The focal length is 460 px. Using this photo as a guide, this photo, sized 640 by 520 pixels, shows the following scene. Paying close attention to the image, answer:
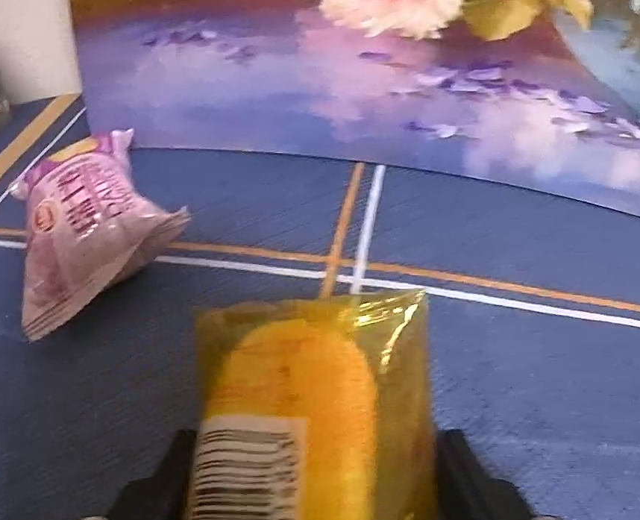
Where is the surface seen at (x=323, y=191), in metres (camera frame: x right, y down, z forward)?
(0.001, -0.030, 0.198)

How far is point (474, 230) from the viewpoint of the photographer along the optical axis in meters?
0.180

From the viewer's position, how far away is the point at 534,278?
0.161m

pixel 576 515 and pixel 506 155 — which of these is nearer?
pixel 576 515

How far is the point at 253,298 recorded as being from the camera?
15.8 cm

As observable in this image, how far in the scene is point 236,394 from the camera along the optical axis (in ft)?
0.283

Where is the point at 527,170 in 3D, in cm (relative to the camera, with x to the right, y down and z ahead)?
(9.5, -4.3, 19.3)

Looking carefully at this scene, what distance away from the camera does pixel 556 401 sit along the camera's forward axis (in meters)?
0.127

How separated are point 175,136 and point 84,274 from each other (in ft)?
0.359

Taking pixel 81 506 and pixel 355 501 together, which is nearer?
pixel 355 501

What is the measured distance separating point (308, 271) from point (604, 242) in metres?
0.132

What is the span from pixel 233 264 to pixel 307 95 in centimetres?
8.5

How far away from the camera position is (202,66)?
198 mm

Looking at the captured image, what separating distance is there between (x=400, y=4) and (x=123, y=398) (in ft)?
0.589

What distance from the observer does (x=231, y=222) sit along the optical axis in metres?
0.186

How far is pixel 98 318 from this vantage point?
0.153 metres

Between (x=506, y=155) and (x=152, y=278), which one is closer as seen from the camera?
(x=152, y=278)

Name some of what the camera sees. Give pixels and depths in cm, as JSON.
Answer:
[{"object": "worktop", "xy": [568, 381], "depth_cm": 13.1}]
